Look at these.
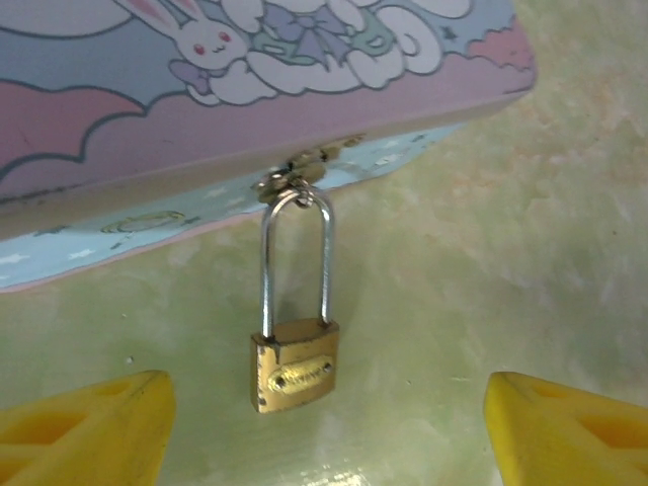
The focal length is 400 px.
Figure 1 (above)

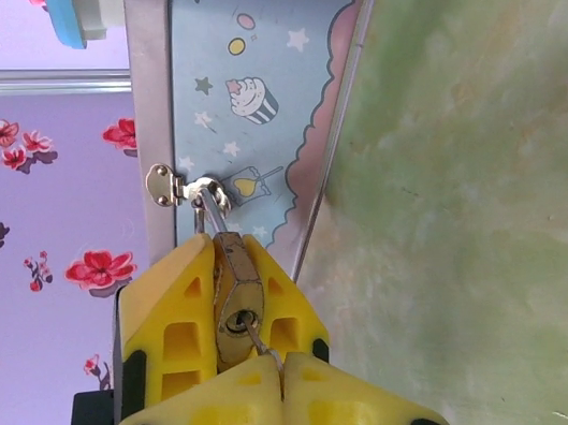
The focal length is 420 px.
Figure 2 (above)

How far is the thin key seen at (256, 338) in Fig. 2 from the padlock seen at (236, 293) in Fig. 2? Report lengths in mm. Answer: about 17 mm
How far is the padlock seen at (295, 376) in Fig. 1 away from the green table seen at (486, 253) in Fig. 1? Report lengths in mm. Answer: about 129 mm
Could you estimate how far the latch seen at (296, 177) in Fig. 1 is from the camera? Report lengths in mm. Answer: about 109 mm
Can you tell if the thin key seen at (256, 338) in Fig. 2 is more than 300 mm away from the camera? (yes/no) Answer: no
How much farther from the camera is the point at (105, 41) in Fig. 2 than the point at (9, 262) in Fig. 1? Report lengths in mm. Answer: 664 mm
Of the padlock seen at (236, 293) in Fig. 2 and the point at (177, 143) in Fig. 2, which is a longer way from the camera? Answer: the point at (177, 143) in Fig. 2
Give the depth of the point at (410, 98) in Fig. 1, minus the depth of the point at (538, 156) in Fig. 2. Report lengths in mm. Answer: -44 mm
